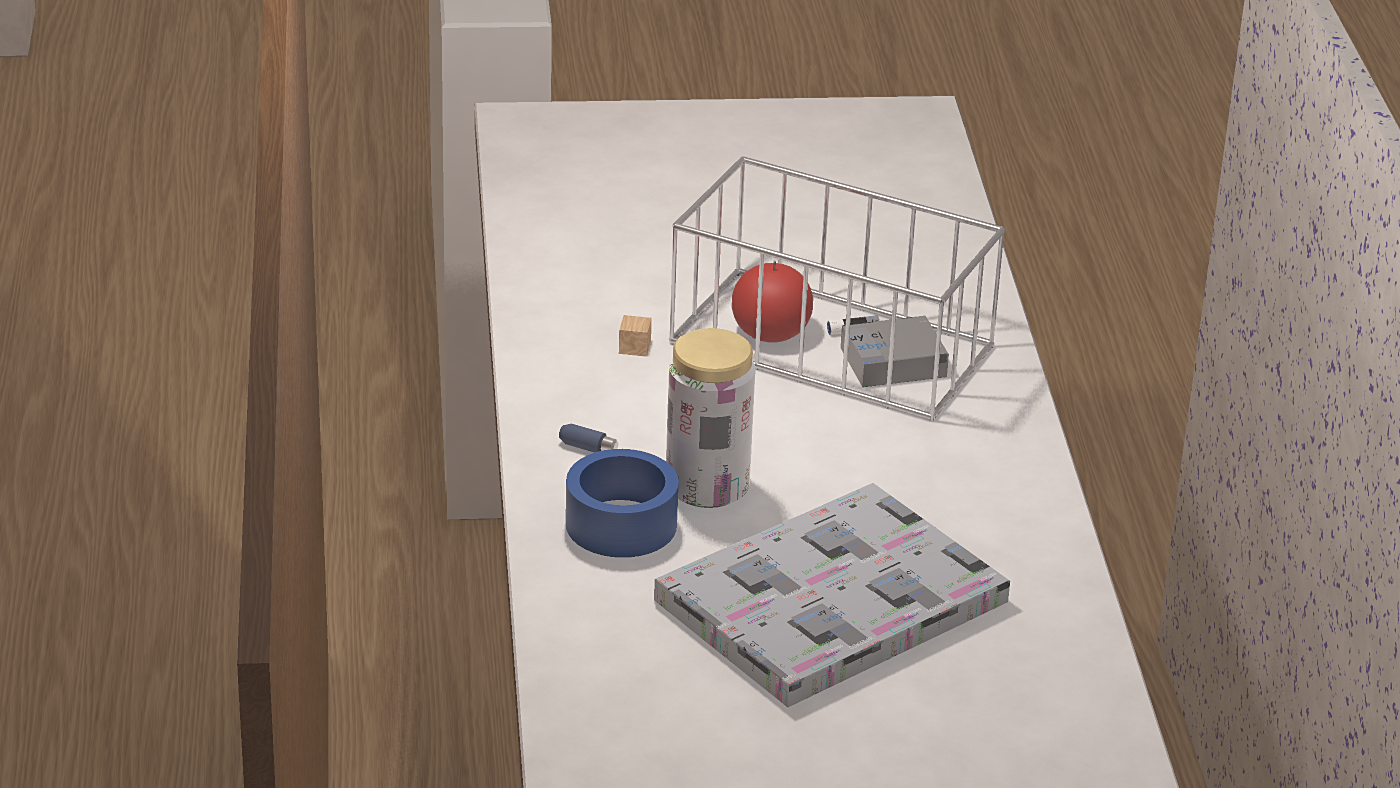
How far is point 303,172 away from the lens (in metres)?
3.307

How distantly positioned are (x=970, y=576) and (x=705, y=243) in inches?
24.89

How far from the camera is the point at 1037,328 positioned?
4.720 metres

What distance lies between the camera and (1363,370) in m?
3.231

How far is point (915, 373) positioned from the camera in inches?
124.96

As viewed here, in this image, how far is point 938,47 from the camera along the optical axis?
5430 mm

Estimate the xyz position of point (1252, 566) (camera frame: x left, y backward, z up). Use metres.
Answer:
(-0.607, -3.663, -0.190)

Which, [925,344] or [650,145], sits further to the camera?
[650,145]

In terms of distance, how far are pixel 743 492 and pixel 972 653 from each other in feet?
0.947

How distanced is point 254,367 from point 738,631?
598 mm

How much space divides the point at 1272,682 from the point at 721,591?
3.160 ft

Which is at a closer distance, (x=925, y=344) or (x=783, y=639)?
(x=783, y=639)

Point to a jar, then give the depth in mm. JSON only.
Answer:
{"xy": [711, 416], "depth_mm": 2932}

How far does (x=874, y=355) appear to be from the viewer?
124.59 inches

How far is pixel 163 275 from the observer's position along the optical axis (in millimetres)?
4762

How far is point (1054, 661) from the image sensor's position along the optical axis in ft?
9.262

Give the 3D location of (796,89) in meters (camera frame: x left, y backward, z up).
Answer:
(-0.153, -5.293, 0.484)

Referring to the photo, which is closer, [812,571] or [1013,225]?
[812,571]
